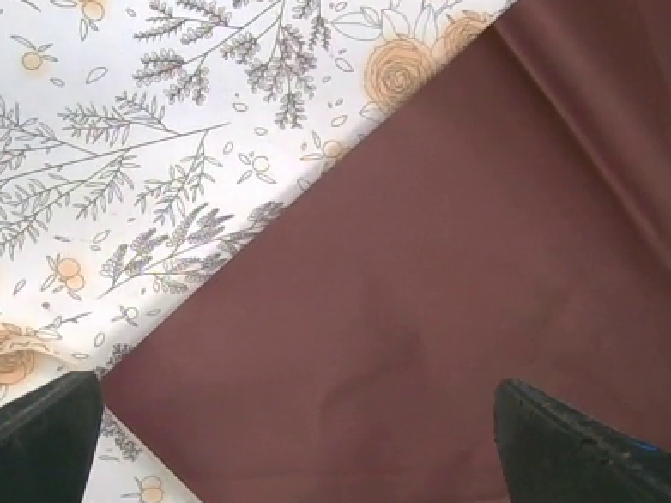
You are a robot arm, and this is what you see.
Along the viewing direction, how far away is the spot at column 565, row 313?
0.374 metres
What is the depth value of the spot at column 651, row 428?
0.387 metres
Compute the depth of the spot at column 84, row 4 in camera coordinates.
0.319 metres
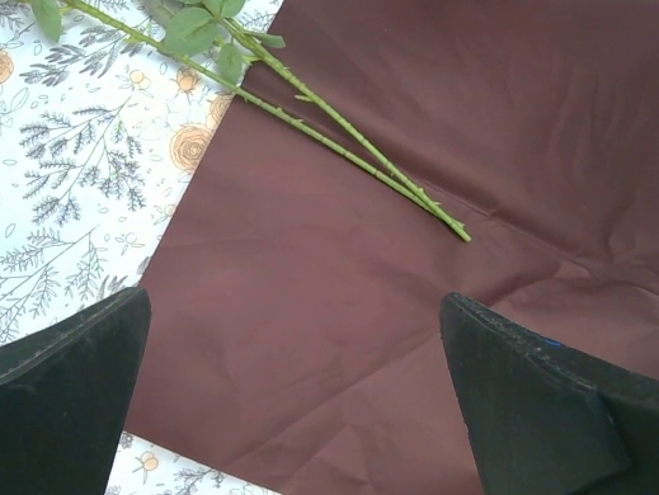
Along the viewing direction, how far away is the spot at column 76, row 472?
0.100 metres
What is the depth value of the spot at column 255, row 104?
0.392 metres
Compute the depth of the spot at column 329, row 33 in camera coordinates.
0.407 metres
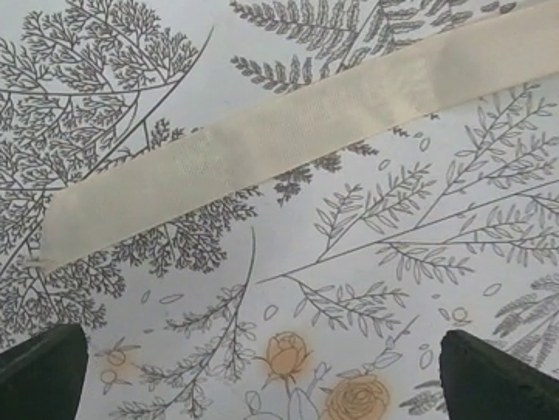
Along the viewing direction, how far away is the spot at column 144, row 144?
0.216 metres
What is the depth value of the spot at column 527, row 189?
0.239 metres
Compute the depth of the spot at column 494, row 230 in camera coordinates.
0.241 metres
